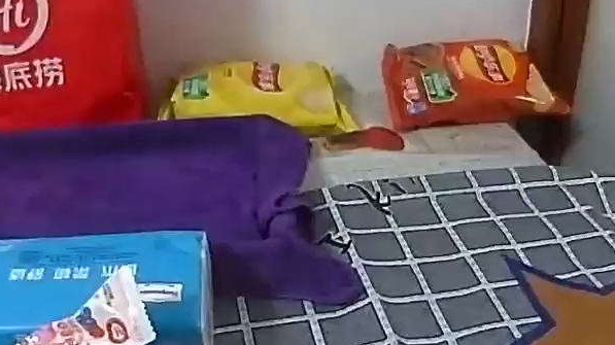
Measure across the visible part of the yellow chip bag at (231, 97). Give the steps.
Actual size ≈ 16.9 cm
Opposite edges: (169, 97), (339, 99)
Apparent size = √((339 − 169)² + (99 − 97)²) = 170 px
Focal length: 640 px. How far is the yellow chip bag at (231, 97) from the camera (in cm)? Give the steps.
Distance = focal length × actual size / apparent size = 640 × 16.9 / 170 = 63.6 cm
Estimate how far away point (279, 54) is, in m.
0.70
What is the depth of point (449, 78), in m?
0.64
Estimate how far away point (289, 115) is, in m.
0.61
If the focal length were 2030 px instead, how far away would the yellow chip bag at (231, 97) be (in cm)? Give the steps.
Distance = focal length × actual size / apparent size = 2030 × 16.9 / 170 = 201.8 cm
